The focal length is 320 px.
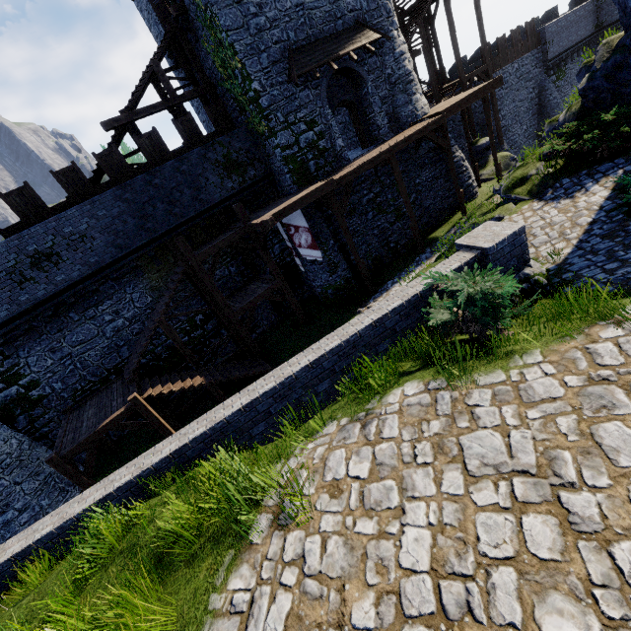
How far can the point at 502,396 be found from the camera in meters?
3.62

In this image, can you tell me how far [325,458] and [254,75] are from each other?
55.5 feet

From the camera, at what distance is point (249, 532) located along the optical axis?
143 inches

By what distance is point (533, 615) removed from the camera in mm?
2172

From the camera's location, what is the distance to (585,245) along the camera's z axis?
811 cm

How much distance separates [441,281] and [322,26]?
56.9 ft

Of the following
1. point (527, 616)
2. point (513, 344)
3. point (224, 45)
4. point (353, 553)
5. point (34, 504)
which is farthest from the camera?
point (224, 45)

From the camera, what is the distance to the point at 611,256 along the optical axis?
6789 millimetres

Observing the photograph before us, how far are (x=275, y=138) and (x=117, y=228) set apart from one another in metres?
8.67

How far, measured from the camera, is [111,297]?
15.3 meters

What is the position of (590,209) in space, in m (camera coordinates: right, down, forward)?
(8.12, -3.13, 9.33)

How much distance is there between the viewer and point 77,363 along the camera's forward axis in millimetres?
15000

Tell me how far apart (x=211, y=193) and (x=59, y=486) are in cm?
1496

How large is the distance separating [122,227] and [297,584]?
52.6ft

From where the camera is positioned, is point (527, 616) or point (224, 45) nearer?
point (527, 616)

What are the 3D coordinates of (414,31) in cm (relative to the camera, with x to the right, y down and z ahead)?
(659, -1892, 2098)

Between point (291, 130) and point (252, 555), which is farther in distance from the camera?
point (291, 130)

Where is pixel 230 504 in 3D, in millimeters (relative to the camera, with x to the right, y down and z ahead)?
(-1031, 2282, 3812)

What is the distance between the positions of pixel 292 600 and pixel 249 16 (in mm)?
19557

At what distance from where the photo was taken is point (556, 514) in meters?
2.55

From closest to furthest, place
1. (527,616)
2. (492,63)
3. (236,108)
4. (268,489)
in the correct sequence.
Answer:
1. (527,616)
2. (268,489)
3. (236,108)
4. (492,63)

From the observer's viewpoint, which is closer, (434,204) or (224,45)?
(224,45)

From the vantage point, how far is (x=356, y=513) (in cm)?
329
